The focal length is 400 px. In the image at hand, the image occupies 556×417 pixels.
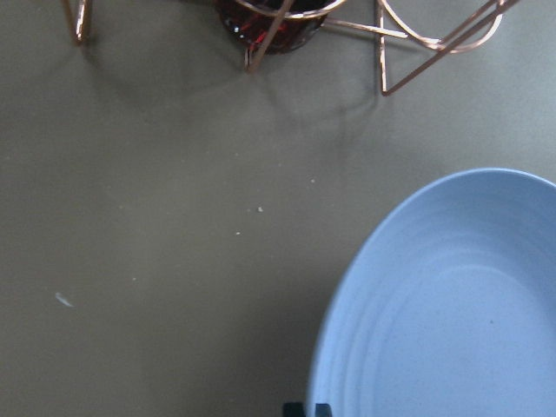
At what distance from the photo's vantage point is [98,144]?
0.208 m

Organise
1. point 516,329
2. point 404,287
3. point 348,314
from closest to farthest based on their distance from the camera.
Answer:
point 348,314 → point 404,287 → point 516,329

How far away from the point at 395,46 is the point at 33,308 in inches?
10.50

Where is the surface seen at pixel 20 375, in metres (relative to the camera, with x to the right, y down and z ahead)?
(-0.117, 0.075, 0.183)

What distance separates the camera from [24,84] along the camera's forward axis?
0.658ft

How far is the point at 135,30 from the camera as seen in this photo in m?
0.222

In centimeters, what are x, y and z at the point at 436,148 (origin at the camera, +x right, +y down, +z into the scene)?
(10.8, -4.2, 27.6)

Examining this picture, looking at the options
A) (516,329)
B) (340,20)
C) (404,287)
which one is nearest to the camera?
(404,287)

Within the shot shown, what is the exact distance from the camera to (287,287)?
22.8cm

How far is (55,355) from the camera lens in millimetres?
188

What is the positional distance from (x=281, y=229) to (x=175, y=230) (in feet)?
0.193

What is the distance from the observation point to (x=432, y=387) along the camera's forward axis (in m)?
0.194

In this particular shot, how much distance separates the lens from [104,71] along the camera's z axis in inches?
8.42

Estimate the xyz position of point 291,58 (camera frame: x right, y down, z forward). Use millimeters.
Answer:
(8, -95, 251)

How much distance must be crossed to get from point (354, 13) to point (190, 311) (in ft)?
0.712

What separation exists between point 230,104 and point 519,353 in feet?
0.688

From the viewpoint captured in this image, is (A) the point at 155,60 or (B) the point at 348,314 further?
(A) the point at 155,60

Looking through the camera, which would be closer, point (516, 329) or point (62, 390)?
point (62, 390)

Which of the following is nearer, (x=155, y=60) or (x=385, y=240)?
(x=385, y=240)

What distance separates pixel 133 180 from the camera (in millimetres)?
211

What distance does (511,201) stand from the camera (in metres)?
0.209

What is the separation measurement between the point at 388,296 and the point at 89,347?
0.144m

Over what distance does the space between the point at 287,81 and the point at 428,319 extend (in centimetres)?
15.7
